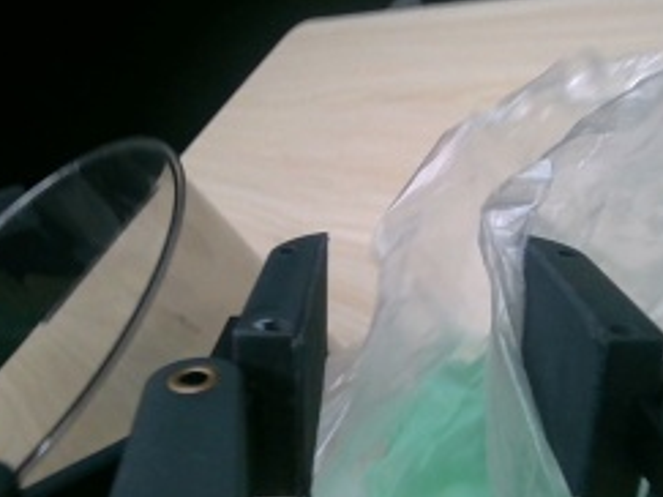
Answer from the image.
* **depth to the spot at (296,167) (cm):** 47.8
* **depth of the spot at (492,6) (cm):** 46.5
* **the spot at (642,353) camera range (cm):** 6.8
* **viewer distance to the spot at (473,23) (cm):** 46.7
* **estimated 3D distance, the spot at (642,353) to the spot at (492,6) (cm):** 45.7
* **real distance the spot at (364,326) to the spot at (473,23) (cm):** 27.8
* **camera proximity the spot at (15,375) vs the spot at (607,432):** spot at (607,432)
